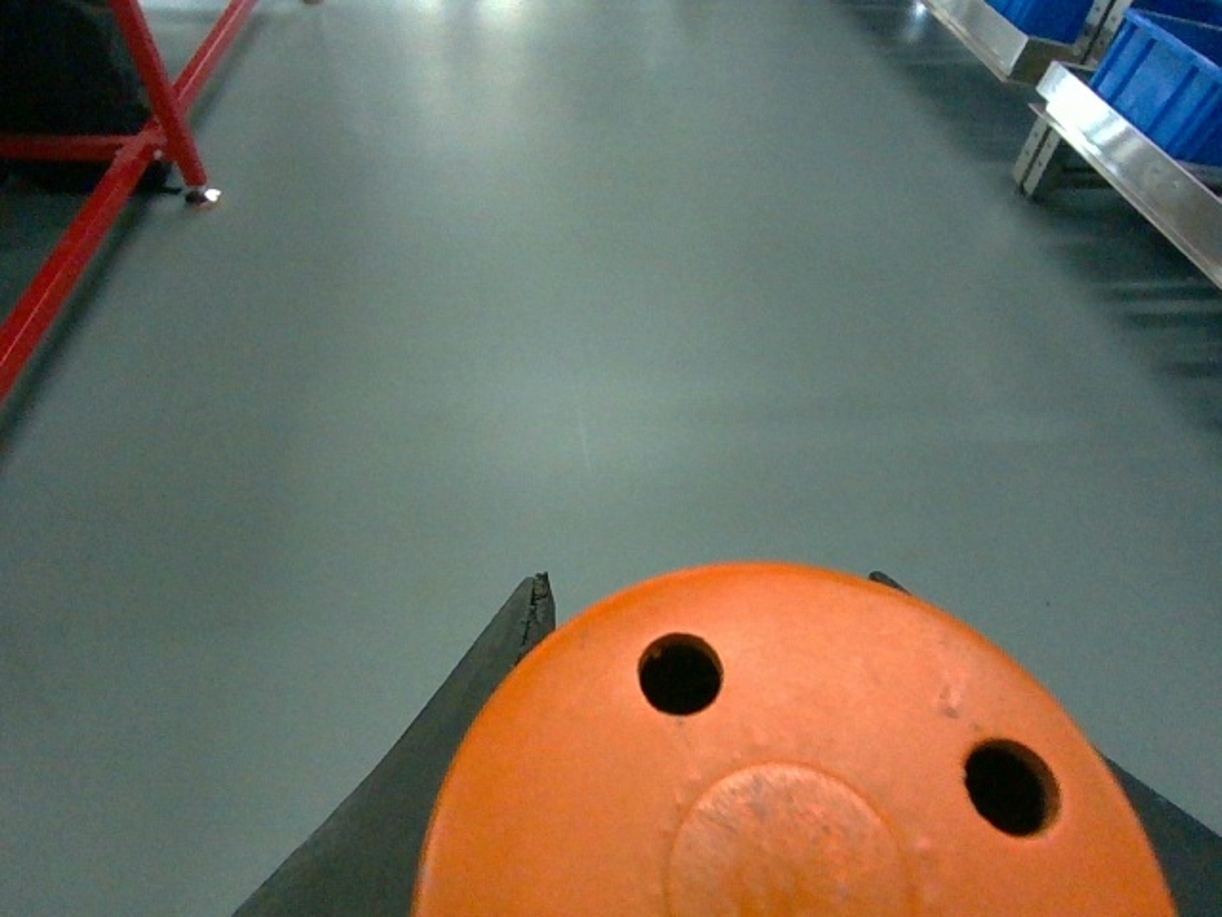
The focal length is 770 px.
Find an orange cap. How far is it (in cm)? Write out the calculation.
Pixel: (793, 767)
Opposite edges: (464, 740), (1087, 740)
Apparent size = 1087 − 464 = 623 px
Actual size ≈ 5.6 cm
Distance = focal length × actual size ÷ apparent size = 770 × 5.6 ÷ 623 = 6.9 cm
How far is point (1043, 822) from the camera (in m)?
0.064
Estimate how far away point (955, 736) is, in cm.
6.6
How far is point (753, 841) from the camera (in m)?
0.061
